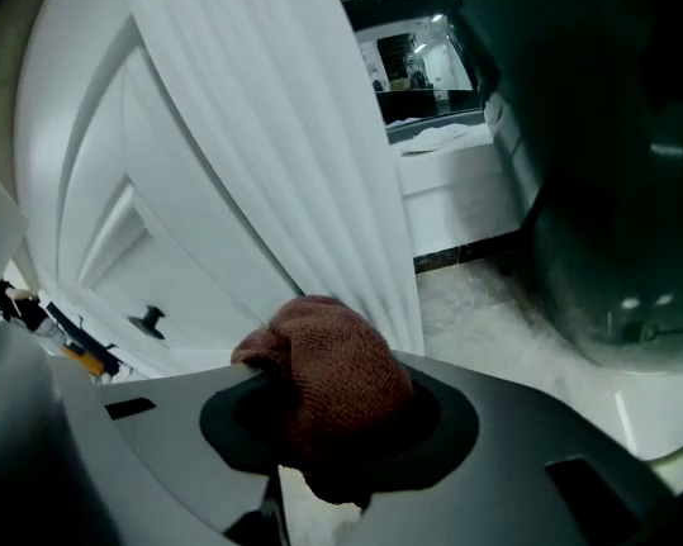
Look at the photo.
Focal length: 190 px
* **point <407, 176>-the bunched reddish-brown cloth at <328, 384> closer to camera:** The bunched reddish-brown cloth at <328, 384>.
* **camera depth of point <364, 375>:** 7.1 cm.
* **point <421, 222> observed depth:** 57.3 cm.
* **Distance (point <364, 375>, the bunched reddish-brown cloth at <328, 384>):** 1.4 cm.
